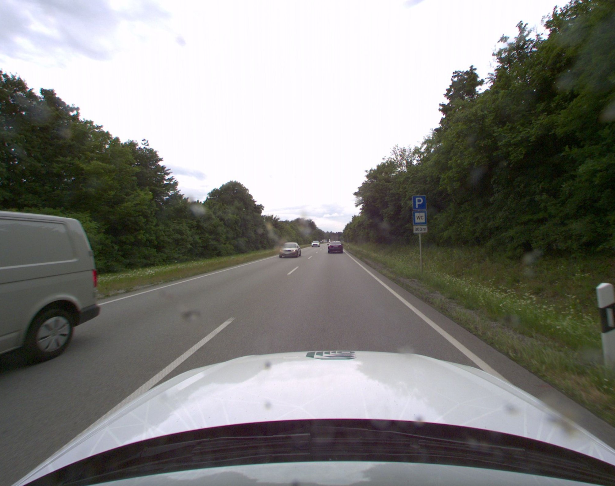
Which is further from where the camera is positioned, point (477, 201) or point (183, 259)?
point (183, 259)

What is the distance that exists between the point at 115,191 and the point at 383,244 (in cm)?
3048

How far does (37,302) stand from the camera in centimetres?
399

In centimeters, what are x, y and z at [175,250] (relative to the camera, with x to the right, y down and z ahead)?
(-1301, 74, 3053)

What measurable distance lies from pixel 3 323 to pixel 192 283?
317 inches

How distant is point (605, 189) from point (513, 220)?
3.85 m

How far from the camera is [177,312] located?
22.1 feet

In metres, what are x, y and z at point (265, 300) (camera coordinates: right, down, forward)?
(-1.07, 1.48, 7.86)

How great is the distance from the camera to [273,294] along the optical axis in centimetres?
863

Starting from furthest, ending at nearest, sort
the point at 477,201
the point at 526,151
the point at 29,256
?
the point at 477,201 → the point at 526,151 → the point at 29,256

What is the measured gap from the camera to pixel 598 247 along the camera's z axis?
695 centimetres

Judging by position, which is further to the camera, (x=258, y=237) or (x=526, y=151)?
(x=258, y=237)

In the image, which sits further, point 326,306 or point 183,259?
point 183,259

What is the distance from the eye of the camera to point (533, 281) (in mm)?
8624

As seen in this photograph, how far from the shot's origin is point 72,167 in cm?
2290

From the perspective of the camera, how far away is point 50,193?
21596 millimetres

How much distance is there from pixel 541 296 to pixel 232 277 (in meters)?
11.3

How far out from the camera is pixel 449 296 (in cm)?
785

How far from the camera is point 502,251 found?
1145 cm

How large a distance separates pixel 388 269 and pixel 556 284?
784cm

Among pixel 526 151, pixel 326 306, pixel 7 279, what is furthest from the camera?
pixel 526 151

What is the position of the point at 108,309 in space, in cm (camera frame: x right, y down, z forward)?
(-332, 110, 526)

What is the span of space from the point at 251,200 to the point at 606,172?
2661 inches
